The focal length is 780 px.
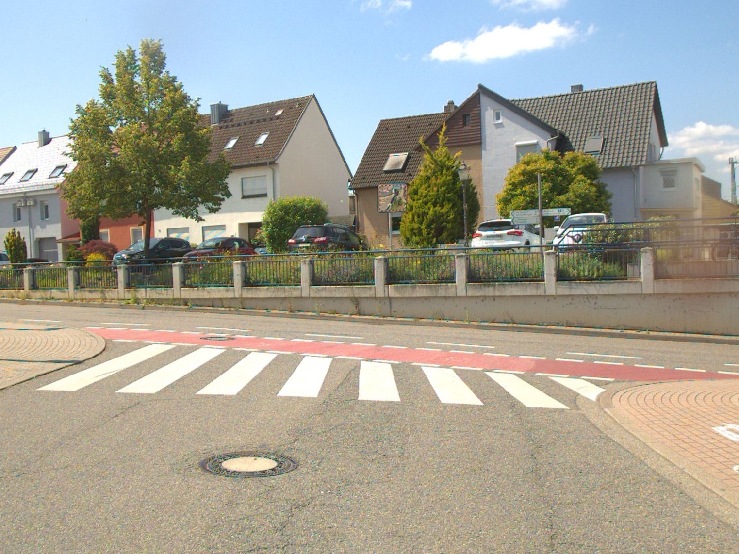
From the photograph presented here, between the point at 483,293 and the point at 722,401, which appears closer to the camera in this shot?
the point at 722,401

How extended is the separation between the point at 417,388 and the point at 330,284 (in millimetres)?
14550

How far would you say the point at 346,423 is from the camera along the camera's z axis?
784cm

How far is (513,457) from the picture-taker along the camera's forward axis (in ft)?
21.4

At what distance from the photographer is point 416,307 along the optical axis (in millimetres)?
23495

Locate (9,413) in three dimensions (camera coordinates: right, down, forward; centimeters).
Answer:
(-379, 136, 823)

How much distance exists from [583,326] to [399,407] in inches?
549

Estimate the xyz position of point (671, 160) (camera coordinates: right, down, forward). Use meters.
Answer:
(15.57, -5.70, 40.47)

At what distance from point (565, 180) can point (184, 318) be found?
21.4 metres

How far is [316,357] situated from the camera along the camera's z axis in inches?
536

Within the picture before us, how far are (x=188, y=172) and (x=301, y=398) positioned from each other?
69.1 feet

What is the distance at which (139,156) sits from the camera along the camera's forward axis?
92.4 feet

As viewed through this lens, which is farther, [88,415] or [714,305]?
[714,305]

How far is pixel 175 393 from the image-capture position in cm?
952

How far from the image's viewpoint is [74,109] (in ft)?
99.5

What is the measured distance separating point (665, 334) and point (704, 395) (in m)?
10.8

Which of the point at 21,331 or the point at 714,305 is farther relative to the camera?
the point at 714,305

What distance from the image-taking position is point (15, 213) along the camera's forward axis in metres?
67.3

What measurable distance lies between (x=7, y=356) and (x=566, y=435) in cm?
930

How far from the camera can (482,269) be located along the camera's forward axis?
75.3 feet

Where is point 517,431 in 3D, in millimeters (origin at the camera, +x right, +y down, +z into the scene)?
(1441, 1428, 7626)

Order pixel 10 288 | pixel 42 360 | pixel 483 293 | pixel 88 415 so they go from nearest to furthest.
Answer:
pixel 88 415 → pixel 42 360 → pixel 483 293 → pixel 10 288

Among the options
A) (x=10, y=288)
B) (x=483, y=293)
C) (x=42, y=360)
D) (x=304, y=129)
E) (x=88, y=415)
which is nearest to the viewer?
(x=88, y=415)
